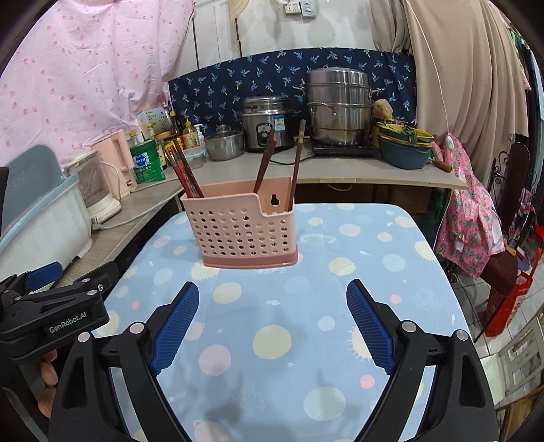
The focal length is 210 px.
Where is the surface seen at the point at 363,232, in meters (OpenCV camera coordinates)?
(0.194, 0.008, 0.428)

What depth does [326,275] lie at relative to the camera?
344mm

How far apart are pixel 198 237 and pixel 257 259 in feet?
0.377

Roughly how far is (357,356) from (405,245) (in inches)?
10.16

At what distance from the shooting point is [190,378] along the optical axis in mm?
213

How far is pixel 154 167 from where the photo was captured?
0.722 m

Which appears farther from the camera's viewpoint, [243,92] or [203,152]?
[243,92]

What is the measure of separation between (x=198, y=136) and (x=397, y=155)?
3.181 feet

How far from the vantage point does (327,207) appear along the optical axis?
531 mm

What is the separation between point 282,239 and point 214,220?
11.7 cm

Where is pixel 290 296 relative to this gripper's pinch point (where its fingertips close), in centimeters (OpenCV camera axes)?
(2.6, 7.1, 19.0)

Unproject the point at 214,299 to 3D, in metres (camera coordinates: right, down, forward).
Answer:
(-0.098, 0.118, 0.328)

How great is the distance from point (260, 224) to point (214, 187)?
11.5 centimetres

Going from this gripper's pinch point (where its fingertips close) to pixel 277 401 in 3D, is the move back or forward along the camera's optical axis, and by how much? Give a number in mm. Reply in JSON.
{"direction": "forward", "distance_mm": 57}

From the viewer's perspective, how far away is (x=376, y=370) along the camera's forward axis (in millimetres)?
196

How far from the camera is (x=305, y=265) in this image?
372 mm

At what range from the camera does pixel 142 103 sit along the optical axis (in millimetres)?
838

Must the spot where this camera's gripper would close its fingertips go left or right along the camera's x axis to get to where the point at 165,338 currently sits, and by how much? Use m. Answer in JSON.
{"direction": "left", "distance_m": 0.045}

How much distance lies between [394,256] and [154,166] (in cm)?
85.4

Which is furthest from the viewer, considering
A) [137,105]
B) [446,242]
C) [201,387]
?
[137,105]

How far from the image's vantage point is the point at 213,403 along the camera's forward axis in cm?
18.5

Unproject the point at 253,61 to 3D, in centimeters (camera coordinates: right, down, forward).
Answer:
(-10.8, -89.5, 86.1)

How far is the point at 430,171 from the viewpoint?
64.9 centimetres

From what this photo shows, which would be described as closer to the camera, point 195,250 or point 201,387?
point 201,387

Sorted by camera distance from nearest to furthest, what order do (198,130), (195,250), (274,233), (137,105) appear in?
(274,233) < (195,250) < (137,105) < (198,130)

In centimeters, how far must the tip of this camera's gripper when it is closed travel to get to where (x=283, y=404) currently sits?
17.7

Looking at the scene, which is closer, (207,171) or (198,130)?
(207,171)
